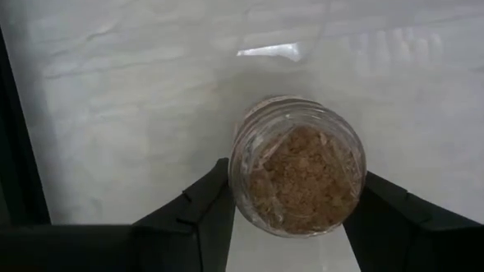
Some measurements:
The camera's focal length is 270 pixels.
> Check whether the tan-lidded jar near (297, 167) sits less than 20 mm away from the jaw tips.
No.
